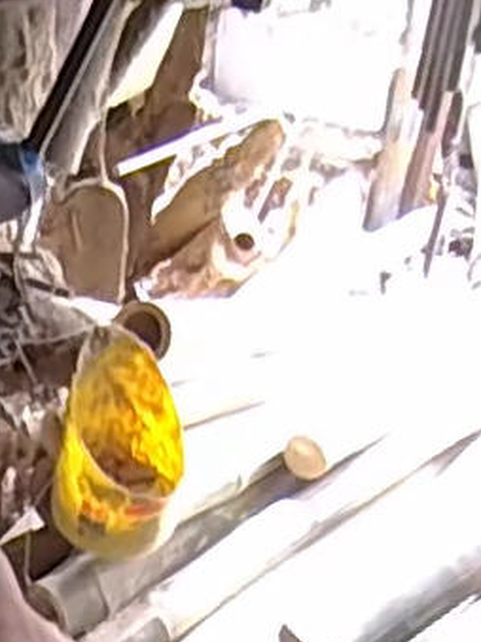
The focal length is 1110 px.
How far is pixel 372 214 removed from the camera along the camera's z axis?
92.11 inches

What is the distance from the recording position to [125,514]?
0.762 meters

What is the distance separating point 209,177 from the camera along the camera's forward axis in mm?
1479

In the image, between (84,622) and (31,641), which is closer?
(31,641)

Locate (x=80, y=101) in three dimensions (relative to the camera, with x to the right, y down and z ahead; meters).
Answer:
(-0.119, -0.164, 0.823)

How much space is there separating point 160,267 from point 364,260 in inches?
25.81

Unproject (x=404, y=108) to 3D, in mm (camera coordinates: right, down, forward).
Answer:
(325, -422, 2230)

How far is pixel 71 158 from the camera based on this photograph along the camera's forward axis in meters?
0.828

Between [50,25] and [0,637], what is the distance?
0.618m

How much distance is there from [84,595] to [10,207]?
555 millimetres

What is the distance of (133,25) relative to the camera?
33.97 inches

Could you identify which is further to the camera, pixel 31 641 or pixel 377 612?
pixel 377 612

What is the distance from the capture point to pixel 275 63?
2213mm

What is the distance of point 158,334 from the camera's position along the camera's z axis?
39.54 inches

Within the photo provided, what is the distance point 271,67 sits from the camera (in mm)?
2217

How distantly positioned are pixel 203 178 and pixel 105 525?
0.799 meters

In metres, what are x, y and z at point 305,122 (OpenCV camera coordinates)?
(0.128, -0.392, 2.199)

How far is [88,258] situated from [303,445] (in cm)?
28.7

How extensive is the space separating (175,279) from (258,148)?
0.232 m

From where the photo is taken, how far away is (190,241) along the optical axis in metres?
1.560
